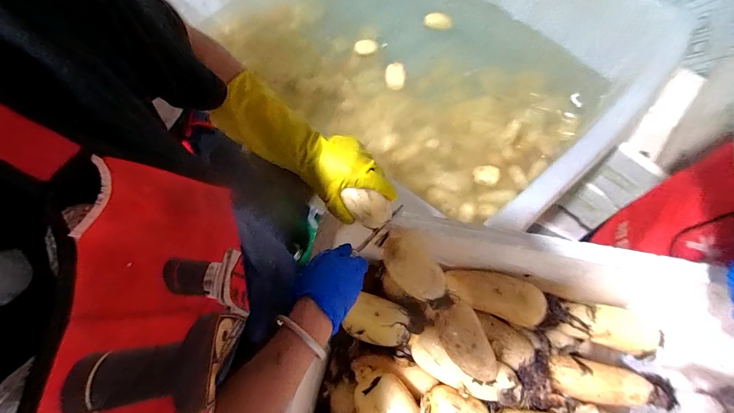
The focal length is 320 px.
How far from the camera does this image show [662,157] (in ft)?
2.858

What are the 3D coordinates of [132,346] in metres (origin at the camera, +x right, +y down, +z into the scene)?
(-0.120, 0.072, 0.163)

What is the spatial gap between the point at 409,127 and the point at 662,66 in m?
0.888

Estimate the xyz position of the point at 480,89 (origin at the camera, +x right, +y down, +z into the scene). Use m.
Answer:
(0.441, -0.459, 1.247)

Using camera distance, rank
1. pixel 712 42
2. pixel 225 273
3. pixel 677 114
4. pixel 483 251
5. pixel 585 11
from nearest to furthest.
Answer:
1. pixel 225 273
2. pixel 483 251
3. pixel 712 42
4. pixel 677 114
5. pixel 585 11

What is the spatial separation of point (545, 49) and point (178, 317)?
162.0cm

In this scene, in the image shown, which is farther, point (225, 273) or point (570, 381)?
point (570, 381)

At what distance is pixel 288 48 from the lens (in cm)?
131.6

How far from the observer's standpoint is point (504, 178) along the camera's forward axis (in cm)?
105.8

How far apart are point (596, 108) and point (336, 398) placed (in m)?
1.261

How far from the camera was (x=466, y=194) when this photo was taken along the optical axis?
1051mm

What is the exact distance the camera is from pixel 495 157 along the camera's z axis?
1.113 meters

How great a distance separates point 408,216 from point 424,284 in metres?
0.107

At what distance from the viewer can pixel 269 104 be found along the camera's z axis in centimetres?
39.4

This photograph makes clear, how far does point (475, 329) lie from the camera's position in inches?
16.41

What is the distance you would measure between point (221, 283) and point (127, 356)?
0.273 feet

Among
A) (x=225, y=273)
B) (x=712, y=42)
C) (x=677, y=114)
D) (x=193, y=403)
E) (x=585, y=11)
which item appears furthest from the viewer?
(x=585, y=11)

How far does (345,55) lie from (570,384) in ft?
4.191

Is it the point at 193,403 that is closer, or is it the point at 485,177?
the point at 193,403

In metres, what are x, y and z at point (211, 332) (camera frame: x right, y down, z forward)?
(-0.105, 0.085, 0.215)

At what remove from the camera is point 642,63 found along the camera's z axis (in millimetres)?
1140

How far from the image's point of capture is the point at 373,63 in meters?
1.253

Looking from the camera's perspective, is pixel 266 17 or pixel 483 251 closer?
pixel 483 251
